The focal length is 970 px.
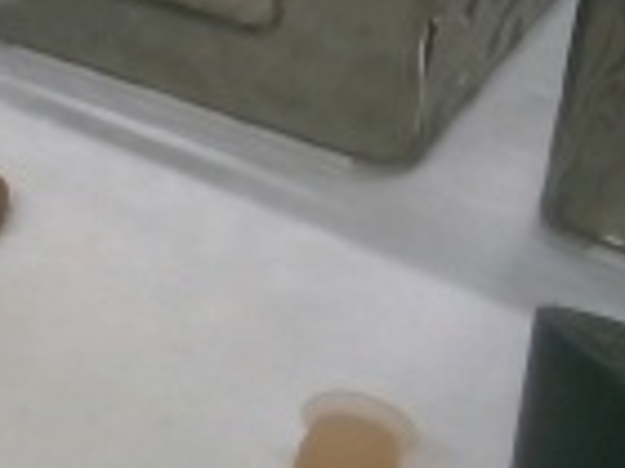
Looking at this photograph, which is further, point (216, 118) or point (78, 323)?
point (216, 118)

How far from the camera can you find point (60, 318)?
0.216 meters

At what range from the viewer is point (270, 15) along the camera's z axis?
23.4 centimetres

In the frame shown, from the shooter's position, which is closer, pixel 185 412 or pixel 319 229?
pixel 185 412

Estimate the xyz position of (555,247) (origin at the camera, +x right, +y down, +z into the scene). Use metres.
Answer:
(0.053, 0.003, 0.230)

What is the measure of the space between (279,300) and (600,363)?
13.2cm

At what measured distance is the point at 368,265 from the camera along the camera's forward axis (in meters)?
0.227

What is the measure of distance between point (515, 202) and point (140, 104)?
0.344ft

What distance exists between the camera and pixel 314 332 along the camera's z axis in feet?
0.698

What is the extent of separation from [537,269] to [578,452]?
0.439 ft

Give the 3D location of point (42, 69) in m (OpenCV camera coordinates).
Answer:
(-0.082, -0.050, 0.289)

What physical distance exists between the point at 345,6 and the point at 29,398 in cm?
11.0

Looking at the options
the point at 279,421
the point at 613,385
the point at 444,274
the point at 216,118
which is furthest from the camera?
the point at 216,118

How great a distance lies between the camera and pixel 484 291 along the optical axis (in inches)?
8.66

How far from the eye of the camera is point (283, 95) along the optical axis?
0.248 meters

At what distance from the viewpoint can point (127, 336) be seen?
211 millimetres

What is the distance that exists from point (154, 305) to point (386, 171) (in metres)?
0.069

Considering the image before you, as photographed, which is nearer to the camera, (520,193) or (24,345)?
(24,345)

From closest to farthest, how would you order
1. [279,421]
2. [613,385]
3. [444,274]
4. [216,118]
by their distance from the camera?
1. [613,385]
2. [279,421]
3. [444,274]
4. [216,118]

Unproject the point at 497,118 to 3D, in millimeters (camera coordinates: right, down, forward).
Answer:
(46, -29, 264)

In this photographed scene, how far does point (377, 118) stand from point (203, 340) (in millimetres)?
68

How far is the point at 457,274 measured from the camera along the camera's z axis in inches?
8.84

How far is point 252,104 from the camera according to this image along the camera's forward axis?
256 millimetres
